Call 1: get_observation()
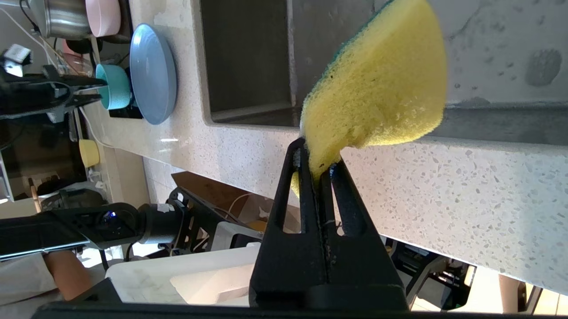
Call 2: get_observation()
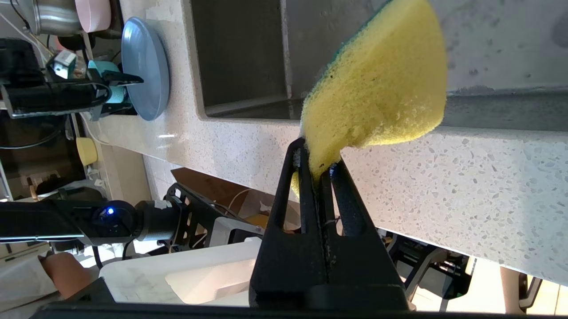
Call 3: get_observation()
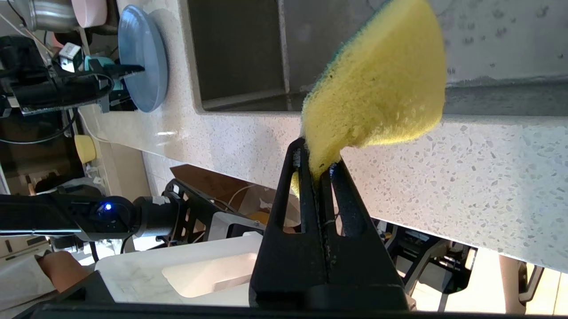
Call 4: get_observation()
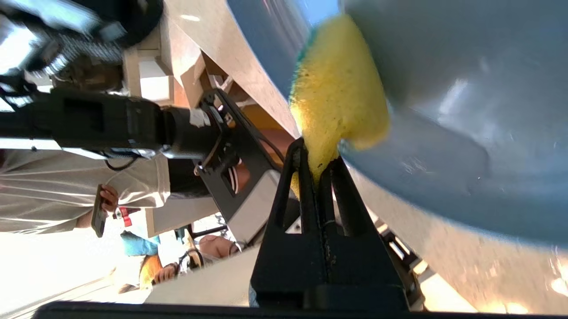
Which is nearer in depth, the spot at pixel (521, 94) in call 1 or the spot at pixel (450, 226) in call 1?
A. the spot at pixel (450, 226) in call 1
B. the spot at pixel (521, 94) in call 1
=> A
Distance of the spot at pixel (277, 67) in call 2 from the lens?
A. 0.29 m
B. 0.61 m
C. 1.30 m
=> B
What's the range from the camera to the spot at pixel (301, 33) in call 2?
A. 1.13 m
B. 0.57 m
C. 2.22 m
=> B
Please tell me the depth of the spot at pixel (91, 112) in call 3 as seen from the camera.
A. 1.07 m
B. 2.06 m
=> A
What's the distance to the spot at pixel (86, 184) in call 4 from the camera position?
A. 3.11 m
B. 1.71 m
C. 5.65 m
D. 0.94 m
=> D
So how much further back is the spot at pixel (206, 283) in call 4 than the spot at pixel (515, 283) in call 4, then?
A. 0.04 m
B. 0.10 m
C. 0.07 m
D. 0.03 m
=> A
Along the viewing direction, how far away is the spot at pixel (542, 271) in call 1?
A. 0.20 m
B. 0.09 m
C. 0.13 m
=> A
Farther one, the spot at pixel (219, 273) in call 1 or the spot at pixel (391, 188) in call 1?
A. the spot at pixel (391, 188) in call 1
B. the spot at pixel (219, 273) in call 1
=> B
